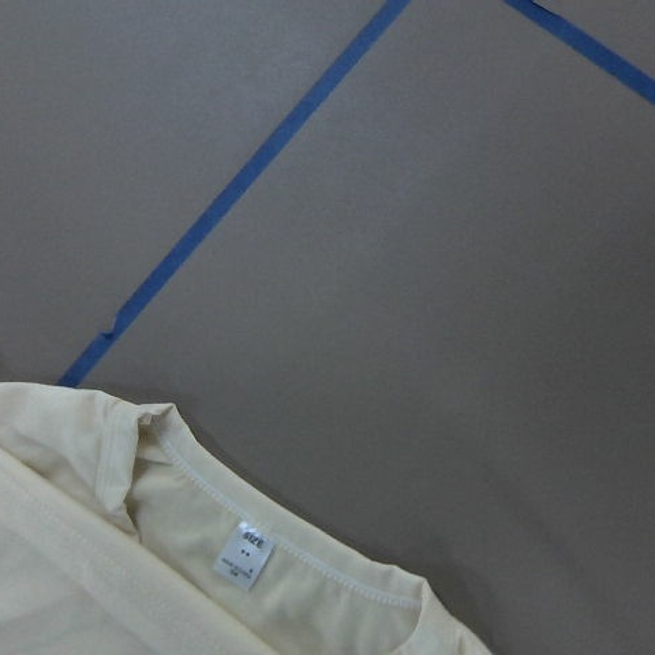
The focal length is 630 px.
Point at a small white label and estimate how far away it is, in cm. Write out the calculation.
Location: (240, 562)
Opposite edges: (229, 579), (258, 531)
Size in the image = √((258 - 229)² + (579 - 531)²) = 56 px
Real size ≈ 2.6 cm
Distance from the camera = focal length · real size / size in the image = 630 · 2.6 / 56 = 29.2 cm
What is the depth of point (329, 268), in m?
0.313
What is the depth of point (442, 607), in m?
0.278
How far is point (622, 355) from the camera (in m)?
0.284
